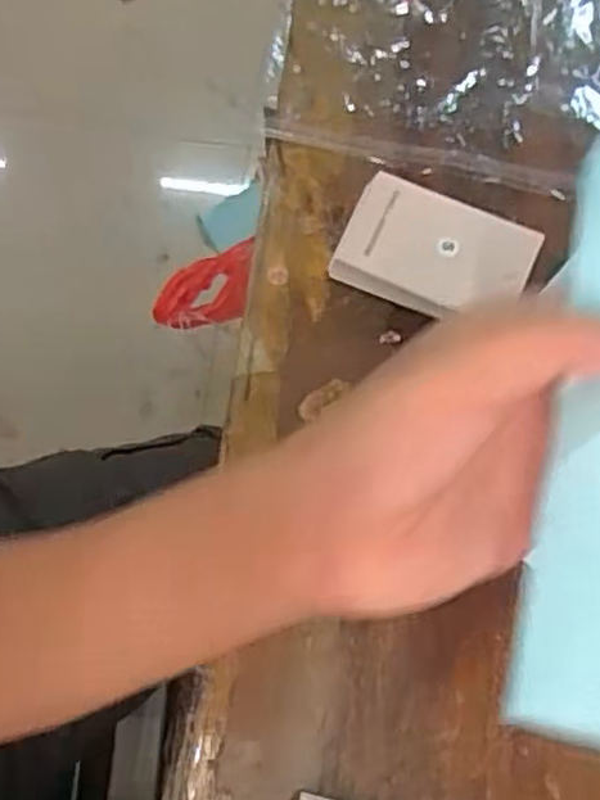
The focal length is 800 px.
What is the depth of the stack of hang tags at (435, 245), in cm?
36.2
